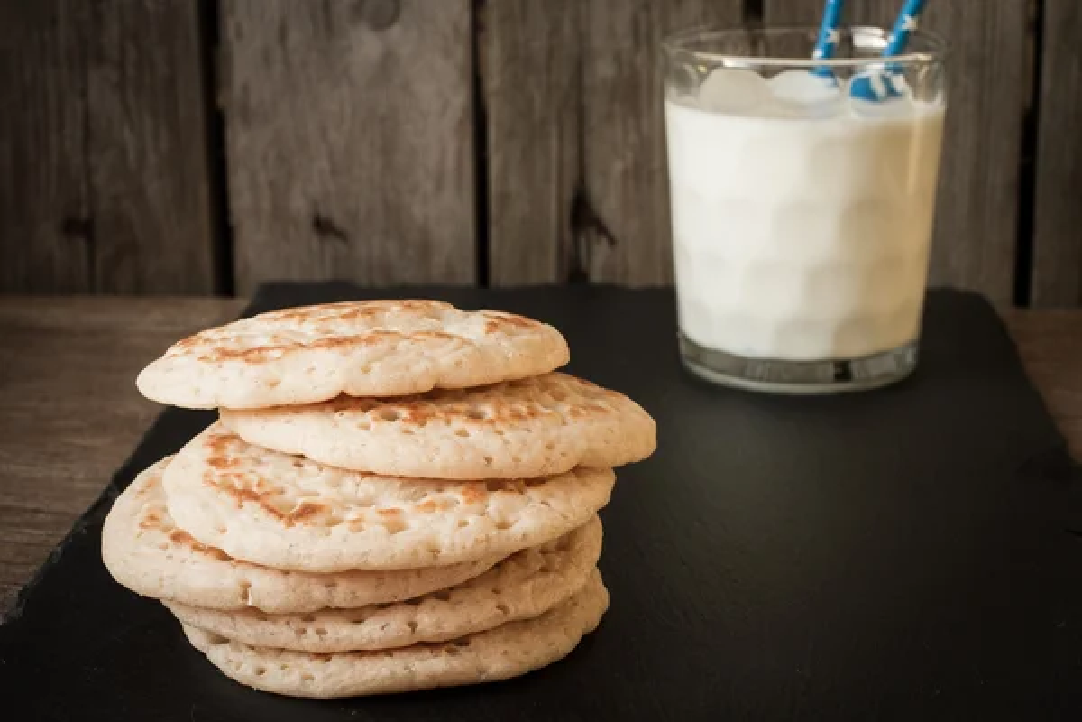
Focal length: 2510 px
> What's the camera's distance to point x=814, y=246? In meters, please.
0.705 meters
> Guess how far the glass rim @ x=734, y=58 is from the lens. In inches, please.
27.3 inches
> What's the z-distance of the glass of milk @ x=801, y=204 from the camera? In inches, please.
27.6 inches
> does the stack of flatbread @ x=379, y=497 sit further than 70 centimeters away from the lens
No
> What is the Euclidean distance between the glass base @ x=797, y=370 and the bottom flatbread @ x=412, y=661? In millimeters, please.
221 millimeters
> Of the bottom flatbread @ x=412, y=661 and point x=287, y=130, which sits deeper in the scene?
Point x=287, y=130
